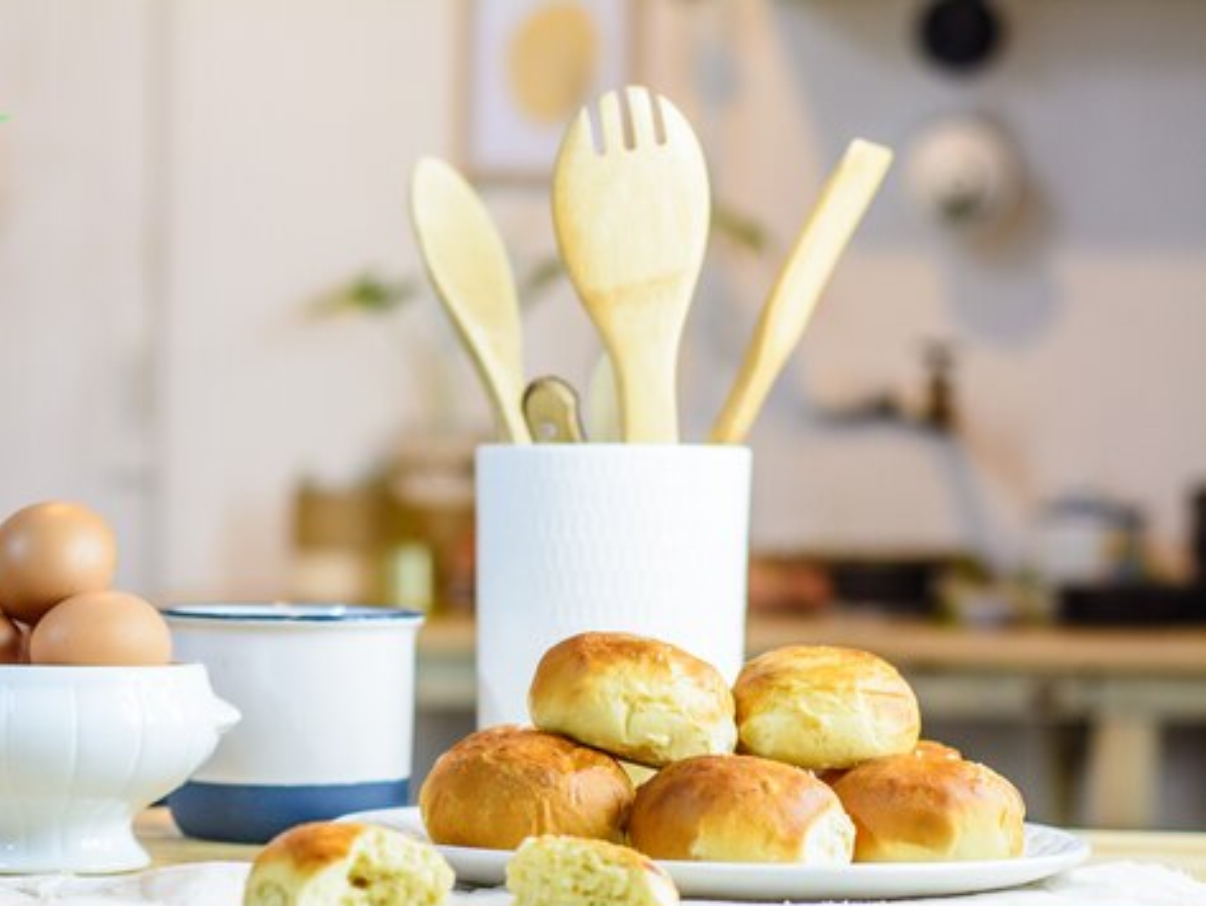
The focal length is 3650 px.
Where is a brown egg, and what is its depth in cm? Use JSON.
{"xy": [103, 632], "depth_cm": 142.3}
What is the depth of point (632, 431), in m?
1.557
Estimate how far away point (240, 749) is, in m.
1.535
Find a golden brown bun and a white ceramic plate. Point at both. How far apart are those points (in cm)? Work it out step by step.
Golden brown bun: pixel (739, 813), depth ≈ 133.9 cm
White ceramic plate: pixel (797, 879), depth ≈ 132.8 cm
Gap in the image plane ≈ 3.1 cm
Depth gap = 133.9 - 132.8 = 1.1 cm
Straight-line distance = √(gap in the image plane² + depth gap²) = √(3.1² + 1.1²) = 3.3 cm
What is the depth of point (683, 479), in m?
1.546
